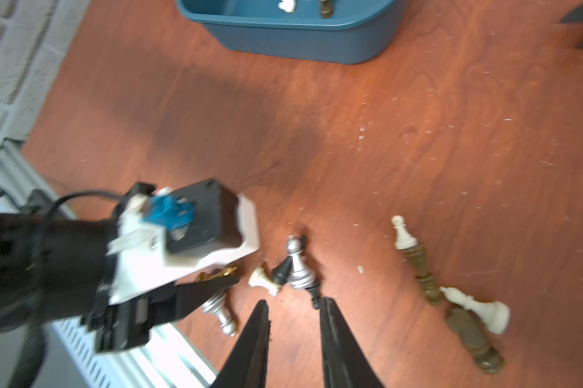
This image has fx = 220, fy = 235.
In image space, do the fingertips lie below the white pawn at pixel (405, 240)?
Yes

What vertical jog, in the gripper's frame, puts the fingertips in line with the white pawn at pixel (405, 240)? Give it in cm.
Down 2.5cm

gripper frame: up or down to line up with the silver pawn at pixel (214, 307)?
Down

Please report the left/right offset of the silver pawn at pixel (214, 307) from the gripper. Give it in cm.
Left 8.7cm

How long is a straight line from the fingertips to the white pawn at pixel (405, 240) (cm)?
Approximately 11.6cm

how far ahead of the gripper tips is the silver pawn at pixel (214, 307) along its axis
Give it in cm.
Approximately 8.8cm

